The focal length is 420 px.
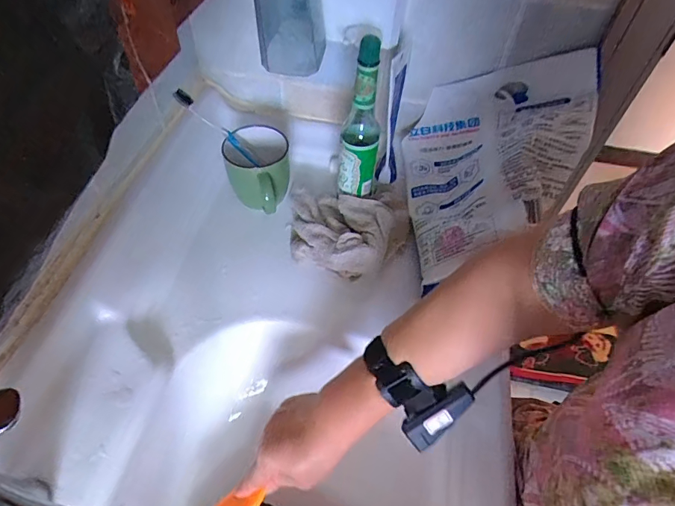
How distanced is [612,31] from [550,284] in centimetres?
41.0

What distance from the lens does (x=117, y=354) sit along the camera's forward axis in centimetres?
44.3

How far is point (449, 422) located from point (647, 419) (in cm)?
20.3

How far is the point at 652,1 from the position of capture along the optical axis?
478 mm

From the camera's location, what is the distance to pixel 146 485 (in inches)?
16.87

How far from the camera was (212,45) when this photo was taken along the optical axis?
0.577m

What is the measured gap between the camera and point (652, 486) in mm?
179

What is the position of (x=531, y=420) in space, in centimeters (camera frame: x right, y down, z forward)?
(19.6, 16.9, 42.6)

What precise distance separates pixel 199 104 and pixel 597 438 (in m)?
0.627

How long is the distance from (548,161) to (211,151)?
42.3 centimetres

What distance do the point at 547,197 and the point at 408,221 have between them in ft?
0.555

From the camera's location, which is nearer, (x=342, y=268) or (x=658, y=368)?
(x=658, y=368)

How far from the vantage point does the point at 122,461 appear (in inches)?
15.93

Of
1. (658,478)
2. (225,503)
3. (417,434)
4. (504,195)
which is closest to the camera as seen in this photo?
(658,478)

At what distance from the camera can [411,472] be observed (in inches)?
17.51

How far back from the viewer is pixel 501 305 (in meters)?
0.320

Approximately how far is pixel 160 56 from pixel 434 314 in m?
0.279

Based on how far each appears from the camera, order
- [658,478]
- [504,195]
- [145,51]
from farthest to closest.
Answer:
[504,195] > [145,51] > [658,478]

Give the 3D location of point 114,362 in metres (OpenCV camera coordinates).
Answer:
(-0.232, 0.114, 0.439)

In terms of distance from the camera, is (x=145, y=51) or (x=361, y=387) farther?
(x=361, y=387)

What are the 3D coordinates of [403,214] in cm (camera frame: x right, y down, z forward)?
(8.8, -5.1, 56.4)

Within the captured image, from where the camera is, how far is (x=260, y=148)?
1.920 feet

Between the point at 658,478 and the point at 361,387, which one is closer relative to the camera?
the point at 658,478
